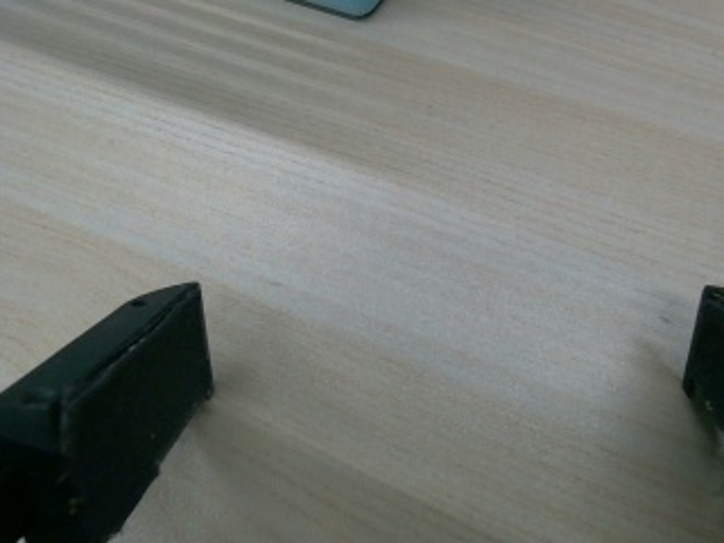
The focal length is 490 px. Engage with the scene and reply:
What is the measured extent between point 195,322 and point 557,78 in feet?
0.372

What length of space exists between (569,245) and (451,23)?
0.078 meters

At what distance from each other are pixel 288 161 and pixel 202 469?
7.3 centimetres

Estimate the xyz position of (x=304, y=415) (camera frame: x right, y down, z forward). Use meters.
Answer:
(-0.011, 0.029, 0.100)

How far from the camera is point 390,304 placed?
0.108m

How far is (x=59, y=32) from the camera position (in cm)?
14.9

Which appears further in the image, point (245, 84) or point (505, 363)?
point (245, 84)

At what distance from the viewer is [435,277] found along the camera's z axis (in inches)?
4.33

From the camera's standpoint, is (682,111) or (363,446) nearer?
(363,446)

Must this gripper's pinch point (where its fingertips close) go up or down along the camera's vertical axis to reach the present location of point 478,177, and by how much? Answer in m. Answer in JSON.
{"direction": "up", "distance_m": 0.030}

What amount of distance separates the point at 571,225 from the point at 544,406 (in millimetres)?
43

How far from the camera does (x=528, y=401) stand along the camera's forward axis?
0.318 ft

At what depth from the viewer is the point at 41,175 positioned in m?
0.129

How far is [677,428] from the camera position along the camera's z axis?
9.2cm

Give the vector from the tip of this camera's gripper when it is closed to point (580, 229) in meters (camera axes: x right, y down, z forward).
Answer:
(0.033, -0.016, 0.001)

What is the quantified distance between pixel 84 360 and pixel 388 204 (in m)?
0.074

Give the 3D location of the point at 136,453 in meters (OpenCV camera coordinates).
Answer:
(-0.030, 0.025, 0.069)

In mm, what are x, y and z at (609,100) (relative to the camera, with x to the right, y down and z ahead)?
(67, -46, 127)

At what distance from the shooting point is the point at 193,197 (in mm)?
123

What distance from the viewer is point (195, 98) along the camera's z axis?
0.136m

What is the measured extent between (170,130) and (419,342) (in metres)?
0.086

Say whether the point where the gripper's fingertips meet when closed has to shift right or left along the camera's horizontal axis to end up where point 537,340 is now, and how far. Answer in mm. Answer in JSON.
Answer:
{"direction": "right", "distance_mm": 19}

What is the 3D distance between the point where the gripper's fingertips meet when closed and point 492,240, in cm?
1.8

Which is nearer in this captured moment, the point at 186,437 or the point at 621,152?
the point at 186,437

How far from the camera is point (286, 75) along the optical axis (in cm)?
13.8
